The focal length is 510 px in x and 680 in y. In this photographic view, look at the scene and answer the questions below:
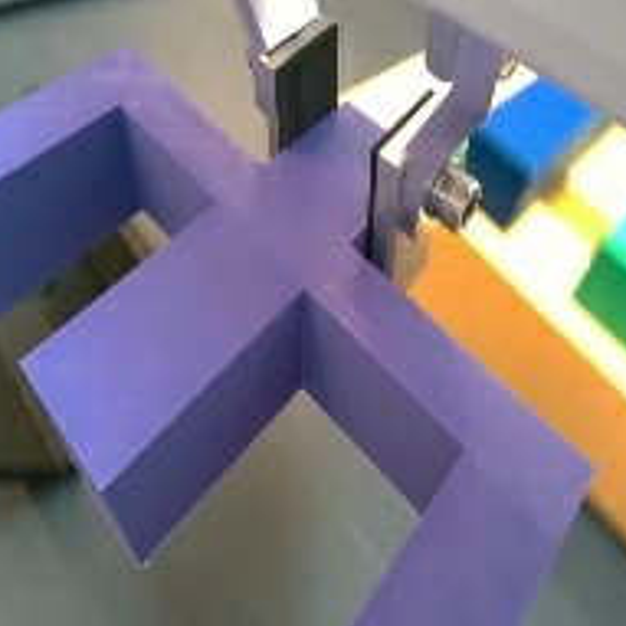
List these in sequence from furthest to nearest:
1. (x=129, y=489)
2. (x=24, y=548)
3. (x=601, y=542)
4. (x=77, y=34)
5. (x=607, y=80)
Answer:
(x=77, y=34) → (x=601, y=542) → (x=24, y=548) → (x=129, y=489) → (x=607, y=80)

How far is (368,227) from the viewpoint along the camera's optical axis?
0.134m

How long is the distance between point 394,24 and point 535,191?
0.264m

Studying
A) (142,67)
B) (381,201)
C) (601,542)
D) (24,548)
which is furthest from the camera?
(601,542)

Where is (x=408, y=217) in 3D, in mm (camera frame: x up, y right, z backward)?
(18, 24, -127)

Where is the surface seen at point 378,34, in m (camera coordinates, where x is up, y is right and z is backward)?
(0.177, 0.056, -0.438)

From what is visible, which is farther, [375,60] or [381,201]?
[375,60]

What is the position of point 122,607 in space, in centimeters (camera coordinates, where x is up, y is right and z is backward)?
(-8.0, -6.9, -18.2)

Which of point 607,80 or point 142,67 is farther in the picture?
point 142,67

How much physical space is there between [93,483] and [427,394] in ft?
0.224

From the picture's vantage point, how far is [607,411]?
0.695 feet

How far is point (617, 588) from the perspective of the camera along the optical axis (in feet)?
0.713

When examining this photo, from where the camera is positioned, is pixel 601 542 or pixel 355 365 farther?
pixel 601 542

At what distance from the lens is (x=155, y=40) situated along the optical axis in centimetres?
37.3

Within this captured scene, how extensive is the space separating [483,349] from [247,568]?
0.448 ft

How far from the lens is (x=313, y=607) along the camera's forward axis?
192 mm

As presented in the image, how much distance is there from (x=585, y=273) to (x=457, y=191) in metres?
0.125

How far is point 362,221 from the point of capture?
13.3 cm

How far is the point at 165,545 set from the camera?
19.5 centimetres

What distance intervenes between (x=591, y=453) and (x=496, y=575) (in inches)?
6.46

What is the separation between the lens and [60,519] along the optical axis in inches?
7.62

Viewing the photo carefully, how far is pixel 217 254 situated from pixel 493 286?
0.152 metres

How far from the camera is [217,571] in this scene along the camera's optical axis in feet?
0.634
